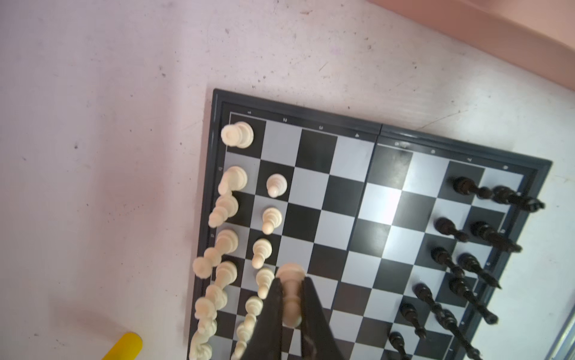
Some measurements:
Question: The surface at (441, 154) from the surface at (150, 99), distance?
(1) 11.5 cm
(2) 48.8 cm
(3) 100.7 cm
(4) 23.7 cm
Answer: (4)

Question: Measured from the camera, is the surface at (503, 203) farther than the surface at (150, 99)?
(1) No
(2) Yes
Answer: (1)

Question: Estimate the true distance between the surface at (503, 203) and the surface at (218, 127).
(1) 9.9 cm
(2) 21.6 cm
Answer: (2)

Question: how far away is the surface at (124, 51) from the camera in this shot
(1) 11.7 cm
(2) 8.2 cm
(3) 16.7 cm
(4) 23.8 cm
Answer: (3)

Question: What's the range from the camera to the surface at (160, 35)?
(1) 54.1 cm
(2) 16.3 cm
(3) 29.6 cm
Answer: (2)

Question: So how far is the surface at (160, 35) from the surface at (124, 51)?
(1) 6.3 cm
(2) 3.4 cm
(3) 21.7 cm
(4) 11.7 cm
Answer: (2)

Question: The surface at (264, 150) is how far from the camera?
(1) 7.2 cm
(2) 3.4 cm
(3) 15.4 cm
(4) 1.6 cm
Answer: (3)

